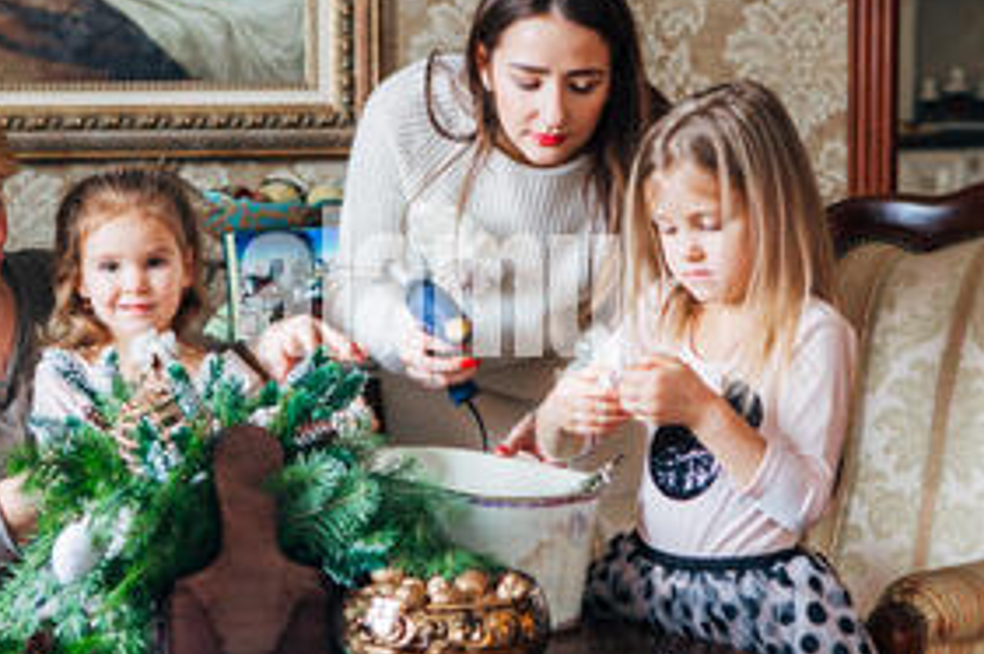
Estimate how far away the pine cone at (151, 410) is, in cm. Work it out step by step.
Endpoints: (166, 364), (133, 470)
Physical size ≈ 9.8 cm
Size in pixels = √((166 − 133)² + (470 − 364)²) = 111 px
Focal length ≈ 1950 px
Distance from the camera = focal length × physical size / size in pixels = 1950 × 9.8 / 111 = 172.2 cm
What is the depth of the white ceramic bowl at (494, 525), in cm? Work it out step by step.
Endpoints: (378, 461), (601, 501)
Physical size ≈ 21.5 cm
Size in pixels = √((601 − 378)² + (501 − 461)²) = 227 px
Distance from the camera = focal length × physical size / size in pixels = 1950 × 21.5 / 227 = 184.7 cm
